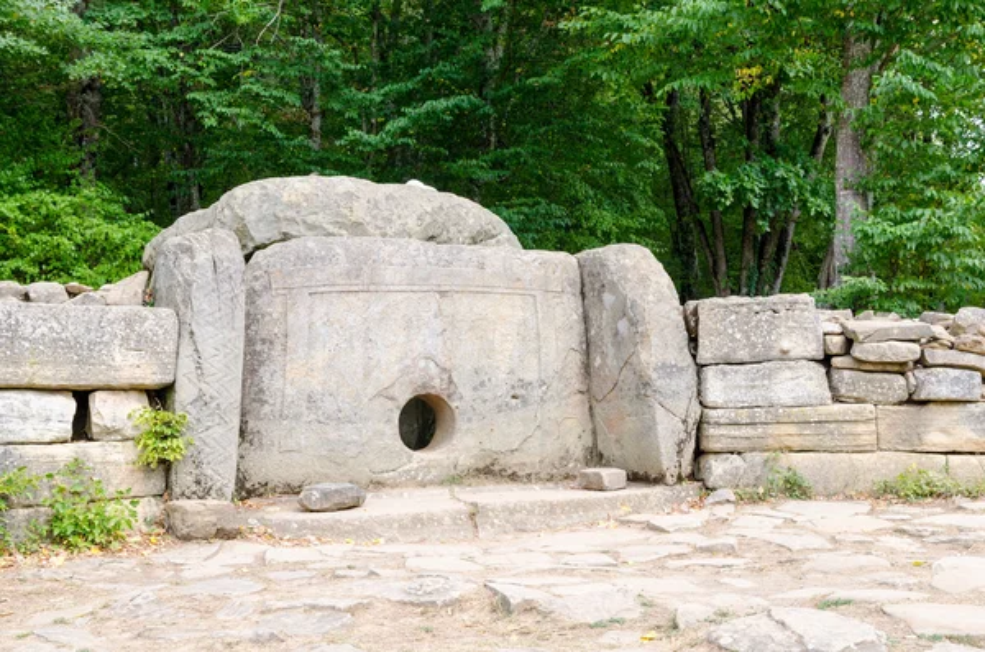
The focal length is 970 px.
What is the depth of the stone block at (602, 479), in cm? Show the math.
Edge pixels: (578, 479), (627, 479)
Real size ≈ 33.3 cm
Apparent size = 627 - 578 = 49 px
Distance = focal length * real size / apparent size = 970 * 33.3 / 49 = 659.2 cm
